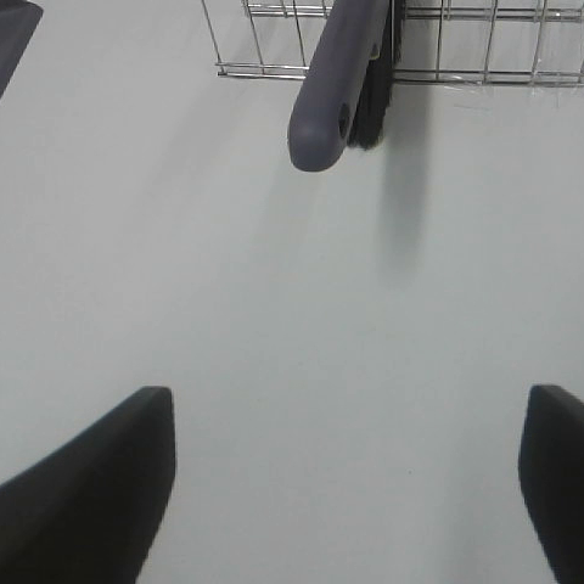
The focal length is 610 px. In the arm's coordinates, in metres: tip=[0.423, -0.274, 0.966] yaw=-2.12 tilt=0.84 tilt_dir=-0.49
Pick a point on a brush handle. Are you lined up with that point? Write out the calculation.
Brush handle: pixel (326, 104)
Spot straight below the gripper: (362, 528)
Gap right in the image ≈ -0.014 m
Gap up in the image ≈ 0.184 m
Image right, in the arm's axes = (cos(yaw), sin(yaw)) = (cos(-2.12), sin(-2.12)) = (-0.522, -0.853)
Image up, in the arm's axes = (-sin(yaw), cos(yaw)) = (0.853, -0.522)
Move = gap right × image right + gap up × image up = -0.014 × (-0.522, -0.853) + 0.184 × (0.853, -0.522) = (0.164, -0.084) m
Goal = tip + move = (0.423, -0.274) + (0.164, -0.084) = (0.587, -0.358) m
Length of the move = √(0.164² + (-0.084)²) = 0.184 m
Lined up (within 0.02 m)? 0.184 ≥ 0.02, so no
